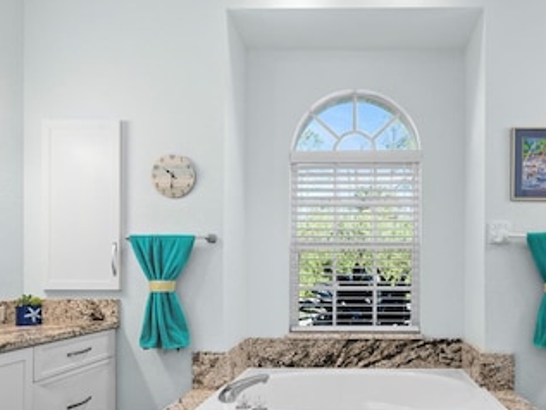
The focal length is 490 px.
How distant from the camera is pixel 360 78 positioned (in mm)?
3286

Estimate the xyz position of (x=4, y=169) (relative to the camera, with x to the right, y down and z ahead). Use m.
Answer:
(-1.45, -0.17, 3.05)

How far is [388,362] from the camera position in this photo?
2870 mm

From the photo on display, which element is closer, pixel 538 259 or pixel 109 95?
pixel 538 259

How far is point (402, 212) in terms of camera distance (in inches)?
125

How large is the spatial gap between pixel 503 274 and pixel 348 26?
5.72ft

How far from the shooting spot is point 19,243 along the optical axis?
312 centimetres

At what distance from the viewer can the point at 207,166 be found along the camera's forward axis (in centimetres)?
297

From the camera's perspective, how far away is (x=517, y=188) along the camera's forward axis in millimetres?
2599

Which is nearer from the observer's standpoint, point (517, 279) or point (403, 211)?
point (517, 279)

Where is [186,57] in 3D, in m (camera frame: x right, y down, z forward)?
(-0.46, -0.83, 3.05)

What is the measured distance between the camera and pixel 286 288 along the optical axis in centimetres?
324

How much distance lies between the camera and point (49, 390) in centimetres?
236

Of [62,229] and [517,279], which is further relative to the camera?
[62,229]

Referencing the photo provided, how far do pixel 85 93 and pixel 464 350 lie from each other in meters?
2.75

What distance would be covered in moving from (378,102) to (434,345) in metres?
1.66

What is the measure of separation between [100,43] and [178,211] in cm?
107

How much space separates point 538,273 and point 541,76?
113 centimetres

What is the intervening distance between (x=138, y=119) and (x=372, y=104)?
1.48 meters

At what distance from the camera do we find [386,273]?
3.16m

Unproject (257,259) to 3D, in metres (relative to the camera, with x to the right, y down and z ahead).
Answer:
(-0.08, 0.38, 3.30)
